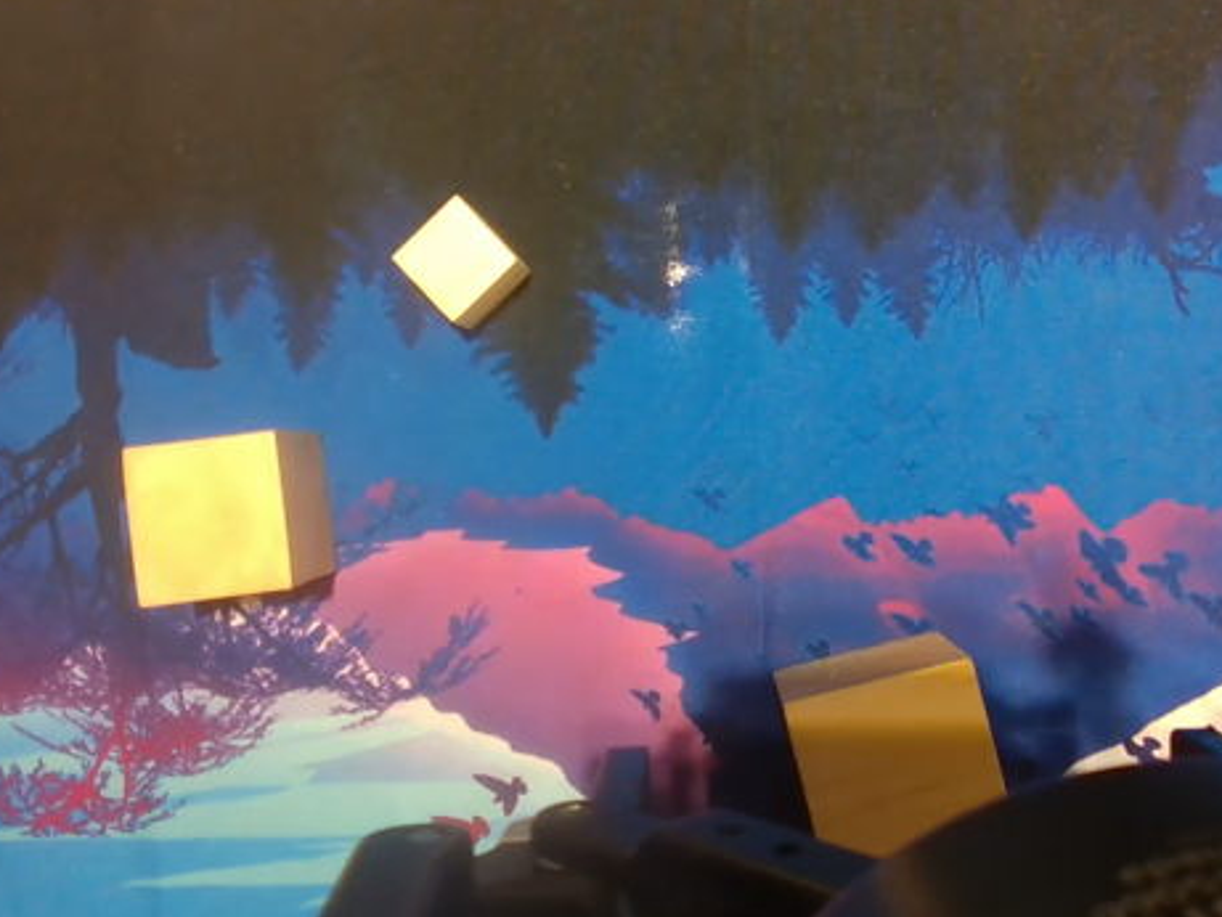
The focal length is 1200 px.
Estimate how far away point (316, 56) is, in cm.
42.3
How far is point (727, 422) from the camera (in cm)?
42.4
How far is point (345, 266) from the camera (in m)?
0.424
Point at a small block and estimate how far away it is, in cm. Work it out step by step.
Position in the image: (454, 258)
Edges: (422, 226), (499, 303)
Size in the image = sqrt((499 - 422)^2 + (303 - 226)^2) = 109 px
Real size: about 3.5 cm
Depth = focal length * real size / size in the image = 1200 * 3.5 / 109 = 38.5 cm
